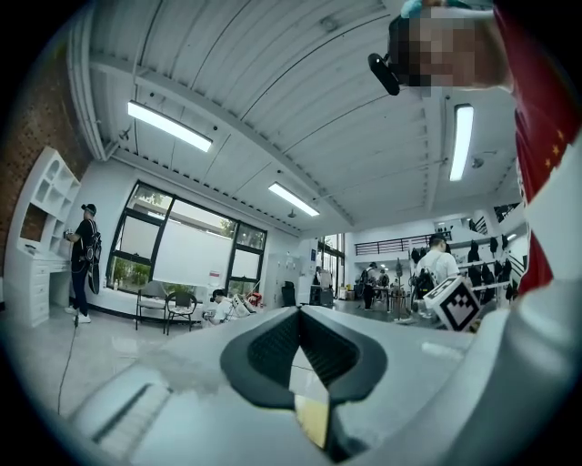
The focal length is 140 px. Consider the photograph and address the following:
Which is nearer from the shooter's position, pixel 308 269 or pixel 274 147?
pixel 274 147

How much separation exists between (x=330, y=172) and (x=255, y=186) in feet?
4.675

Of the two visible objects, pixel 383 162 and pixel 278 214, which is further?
pixel 278 214

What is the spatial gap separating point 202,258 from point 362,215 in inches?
154.67

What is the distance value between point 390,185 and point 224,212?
356.9 cm

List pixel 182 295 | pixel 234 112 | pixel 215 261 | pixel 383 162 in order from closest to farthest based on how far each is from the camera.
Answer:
pixel 234 112, pixel 383 162, pixel 182 295, pixel 215 261

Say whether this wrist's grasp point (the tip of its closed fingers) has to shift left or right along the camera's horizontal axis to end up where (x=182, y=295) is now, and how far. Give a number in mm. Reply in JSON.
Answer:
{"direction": "left", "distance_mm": 1945}

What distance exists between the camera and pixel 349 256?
17.893 feet

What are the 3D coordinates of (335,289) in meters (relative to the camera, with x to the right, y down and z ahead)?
(1.714, 2.265, 5.218)

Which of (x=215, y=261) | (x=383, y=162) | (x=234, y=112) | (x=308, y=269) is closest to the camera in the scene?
(x=234, y=112)

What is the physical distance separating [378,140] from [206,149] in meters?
2.090

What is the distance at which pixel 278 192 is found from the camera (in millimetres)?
2095

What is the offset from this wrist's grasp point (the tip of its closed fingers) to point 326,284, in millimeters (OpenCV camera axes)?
(1260, 1821, 4754)

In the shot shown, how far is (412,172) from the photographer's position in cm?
165.3

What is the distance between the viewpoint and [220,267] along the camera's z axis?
2.895 metres

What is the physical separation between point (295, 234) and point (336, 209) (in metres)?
1.862

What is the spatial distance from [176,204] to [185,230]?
0.615 m

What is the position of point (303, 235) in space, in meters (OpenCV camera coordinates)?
(0.344, 0.035, 4.519)

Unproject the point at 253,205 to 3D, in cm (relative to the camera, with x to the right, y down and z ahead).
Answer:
(-98.6, -72.3, 329.8)

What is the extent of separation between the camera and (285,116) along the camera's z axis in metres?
1.246

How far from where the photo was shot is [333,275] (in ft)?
16.862

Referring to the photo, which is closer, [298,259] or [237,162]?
[237,162]

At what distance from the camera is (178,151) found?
1663 millimetres

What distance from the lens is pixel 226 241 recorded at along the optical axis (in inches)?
124.54

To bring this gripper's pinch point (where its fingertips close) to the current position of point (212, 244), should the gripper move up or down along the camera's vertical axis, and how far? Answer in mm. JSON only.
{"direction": "down", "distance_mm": 182}

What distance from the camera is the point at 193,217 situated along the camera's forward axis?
8.703 feet

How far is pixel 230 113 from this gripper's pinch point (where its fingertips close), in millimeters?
1952
